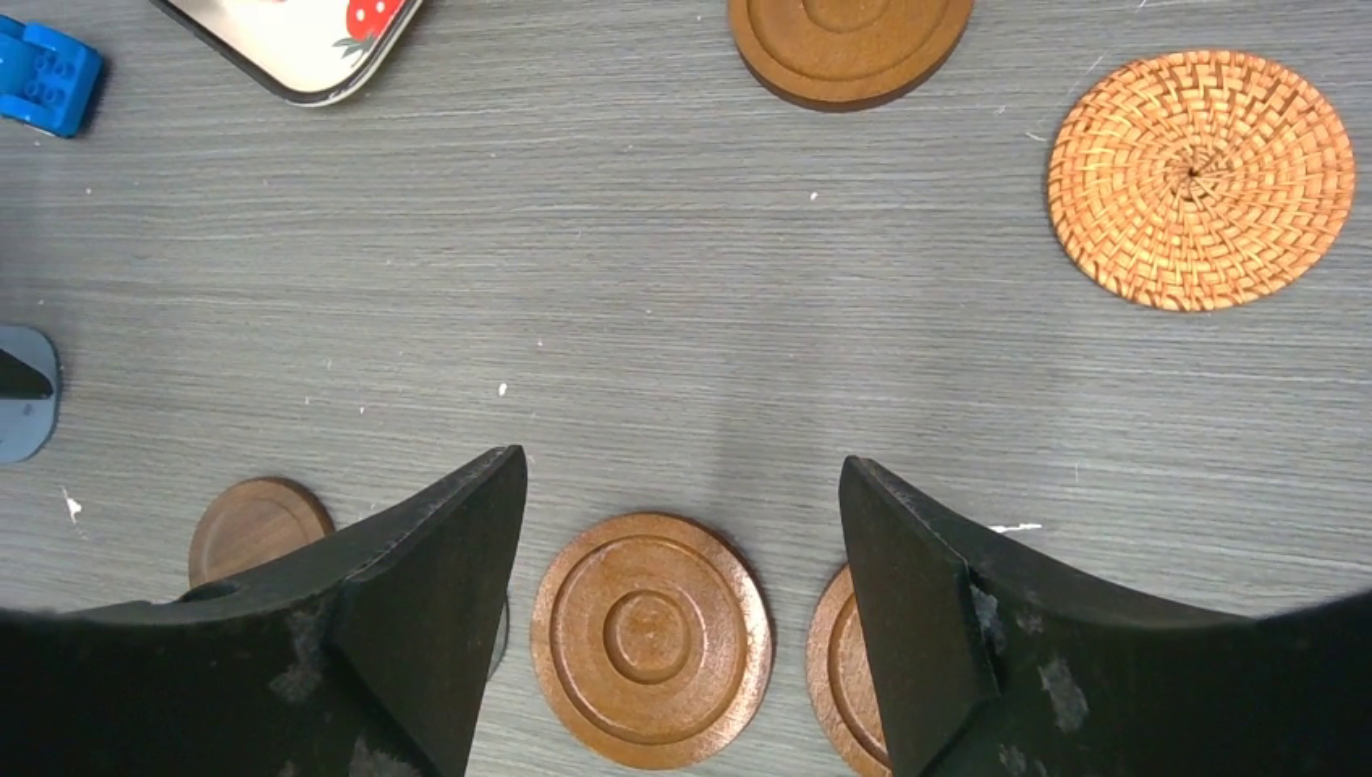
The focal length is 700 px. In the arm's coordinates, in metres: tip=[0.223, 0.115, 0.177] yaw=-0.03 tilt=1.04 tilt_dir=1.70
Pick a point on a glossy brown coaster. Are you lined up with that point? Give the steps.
Glossy brown coaster: pixel (649, 635)
Going straight down, the gripper lands at: (778, 478)
Gap right in the picture ≈ -0.057 m
Gap up in the picture ≈ -0.070 m
Picture right, in the arm's axes = (cos(yaw), sin(yaw)) = (cos(-0.03), sin(-0.03)) = (1.000, -0.030)
Picture up, in the arm's axes = (-sin(yaw), cos(yaw)) = (0.030, 1.000)
Move = gap right × picture right + gap up × picture up = -0.057 × (1.000, -0.030) + (-0.070) × (0.030, 1.000) = (-0.059, -0.068) m
Target = tip + move = (0.223, 0.115) + (-0.059, -0.068) = (0.164, 0.047) m
Distance to move = √((-0.059)² + (-0.068)²) = 0.090 m
Lined up (within 0.02 m)? 0.090 ≥ 0.02, so no
